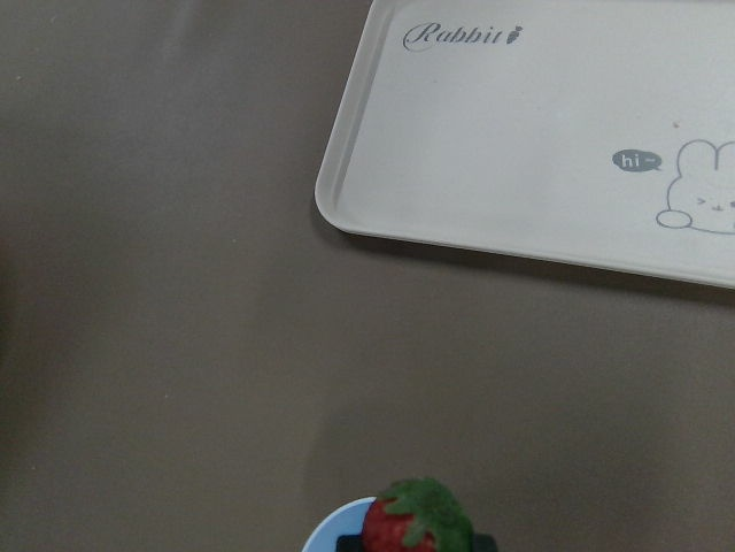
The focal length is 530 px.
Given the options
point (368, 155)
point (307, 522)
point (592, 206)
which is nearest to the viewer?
point (307, 522)

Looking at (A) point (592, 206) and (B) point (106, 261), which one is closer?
(A) point (592, 206)

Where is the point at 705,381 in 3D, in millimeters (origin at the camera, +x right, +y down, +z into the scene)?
(181, 58, 285)

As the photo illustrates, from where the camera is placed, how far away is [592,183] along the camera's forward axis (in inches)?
13.23

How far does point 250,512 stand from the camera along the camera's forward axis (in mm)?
316

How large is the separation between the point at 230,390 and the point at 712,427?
0.914ft

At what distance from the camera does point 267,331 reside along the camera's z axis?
13.93 inches

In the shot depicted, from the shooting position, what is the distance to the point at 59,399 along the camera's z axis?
37.2 centimetres

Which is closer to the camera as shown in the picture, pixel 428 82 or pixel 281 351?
pixel 281 351

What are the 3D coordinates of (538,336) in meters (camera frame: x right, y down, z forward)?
(0.100, 0.037, 0.313)

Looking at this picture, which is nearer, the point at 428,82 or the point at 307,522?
the point at 307,522

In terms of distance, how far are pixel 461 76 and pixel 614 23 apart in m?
0.11

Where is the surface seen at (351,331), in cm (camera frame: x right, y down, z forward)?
(-1.1, 3.7, 34.0)

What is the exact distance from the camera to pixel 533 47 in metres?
0.38

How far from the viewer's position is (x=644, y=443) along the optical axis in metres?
0.28

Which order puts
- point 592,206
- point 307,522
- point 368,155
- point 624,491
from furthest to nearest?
1. point 368,155
2. point 592,206
3. point 307,522
4. point 624,491

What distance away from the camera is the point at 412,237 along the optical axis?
0.34 meters

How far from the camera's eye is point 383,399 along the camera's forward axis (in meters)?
0.32

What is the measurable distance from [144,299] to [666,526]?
13.84 inches

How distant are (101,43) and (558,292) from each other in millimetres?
461

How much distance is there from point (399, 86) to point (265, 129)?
0.11 m

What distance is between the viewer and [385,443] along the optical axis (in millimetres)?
312

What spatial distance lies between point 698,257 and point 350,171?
0.23 metres
